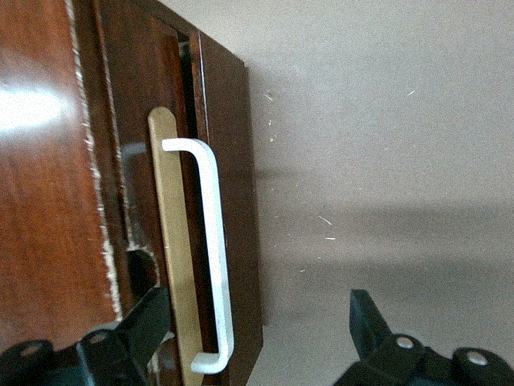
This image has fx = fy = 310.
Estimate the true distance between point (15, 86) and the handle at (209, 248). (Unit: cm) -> 13.6 cm
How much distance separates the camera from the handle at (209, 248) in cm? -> 20.1 cm
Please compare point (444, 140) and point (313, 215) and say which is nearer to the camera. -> point (444, 140)
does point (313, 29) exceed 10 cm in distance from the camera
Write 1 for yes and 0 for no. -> 1
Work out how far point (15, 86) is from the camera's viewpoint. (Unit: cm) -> 15.7 cm
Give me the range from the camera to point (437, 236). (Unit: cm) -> 30.5 cm
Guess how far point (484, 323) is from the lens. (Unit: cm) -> 30.8 cm
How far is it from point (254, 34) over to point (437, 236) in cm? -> 27.5 cm
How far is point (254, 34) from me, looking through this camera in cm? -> 31.9 cm
